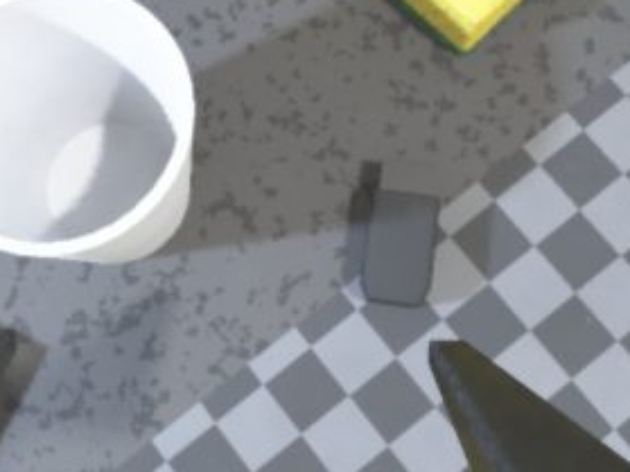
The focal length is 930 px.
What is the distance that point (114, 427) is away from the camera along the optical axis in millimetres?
325

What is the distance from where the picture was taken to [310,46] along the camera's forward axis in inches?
13.84

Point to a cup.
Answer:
(57,125)

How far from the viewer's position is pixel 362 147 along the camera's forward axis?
34.4cm

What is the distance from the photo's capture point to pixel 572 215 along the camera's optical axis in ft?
1.117

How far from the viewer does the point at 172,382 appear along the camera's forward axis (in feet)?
1.077

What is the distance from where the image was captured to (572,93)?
0.349 m

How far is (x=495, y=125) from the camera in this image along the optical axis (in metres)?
0.347

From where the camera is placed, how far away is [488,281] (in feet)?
1.102

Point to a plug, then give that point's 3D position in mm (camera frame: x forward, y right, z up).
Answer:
(400, 236), at (320, 29, 0)
